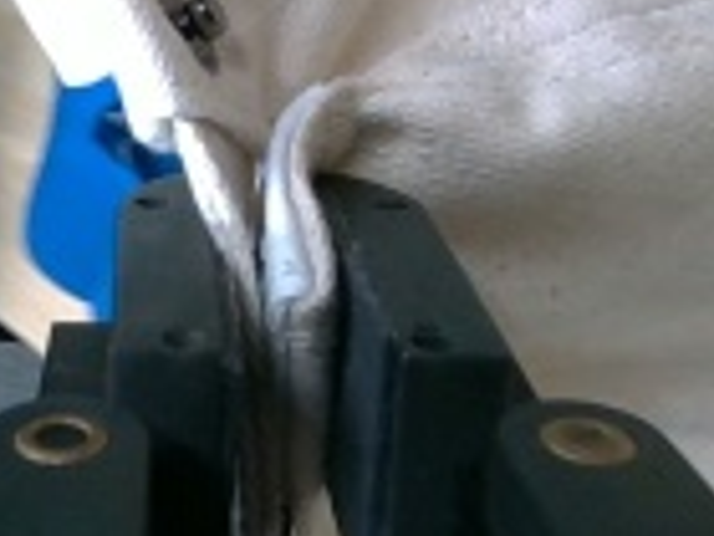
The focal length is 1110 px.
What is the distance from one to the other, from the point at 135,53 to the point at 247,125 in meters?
0.013

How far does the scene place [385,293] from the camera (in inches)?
3.32

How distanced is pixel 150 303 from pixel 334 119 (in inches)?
1.34

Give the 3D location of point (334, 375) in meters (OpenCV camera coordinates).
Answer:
(-0.002, 0.009, 0.091)

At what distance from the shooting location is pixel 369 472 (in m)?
0.082

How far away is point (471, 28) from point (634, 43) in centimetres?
1.7

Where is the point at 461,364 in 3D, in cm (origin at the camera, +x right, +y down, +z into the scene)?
(0.7, 0.6, 7.8)

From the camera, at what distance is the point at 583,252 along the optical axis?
0.133 metres

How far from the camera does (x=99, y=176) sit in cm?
41.3

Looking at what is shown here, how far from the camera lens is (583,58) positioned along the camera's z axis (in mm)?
120

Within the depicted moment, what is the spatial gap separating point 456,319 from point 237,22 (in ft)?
0.143

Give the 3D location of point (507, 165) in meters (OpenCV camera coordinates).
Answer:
(0.015, -0.011, 0.118)

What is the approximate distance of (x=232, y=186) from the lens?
0.309ft

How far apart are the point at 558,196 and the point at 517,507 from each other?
59mm

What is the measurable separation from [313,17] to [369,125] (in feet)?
0.041

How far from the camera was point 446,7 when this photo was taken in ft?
0.401

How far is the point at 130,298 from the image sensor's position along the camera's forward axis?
0.082 meters

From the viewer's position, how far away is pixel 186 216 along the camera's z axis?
9.7 cm
